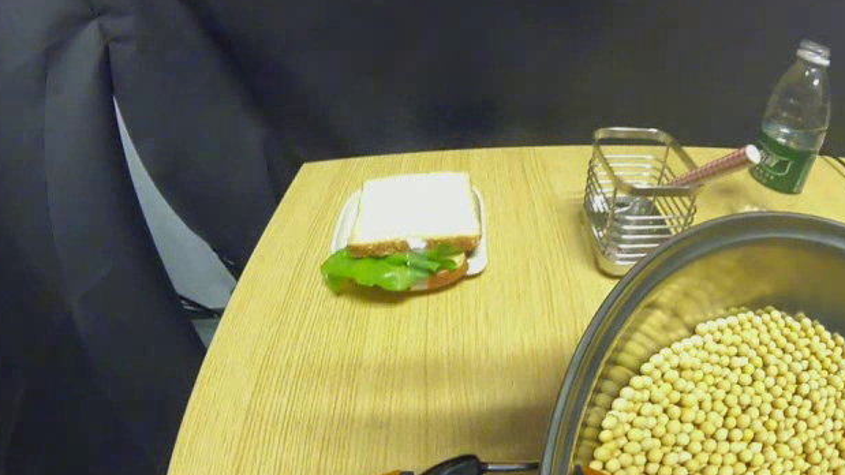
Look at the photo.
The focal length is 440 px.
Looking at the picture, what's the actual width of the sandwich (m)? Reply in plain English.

Looks like 0.11 m.

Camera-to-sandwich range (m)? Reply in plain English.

Roughly 0.35 m.

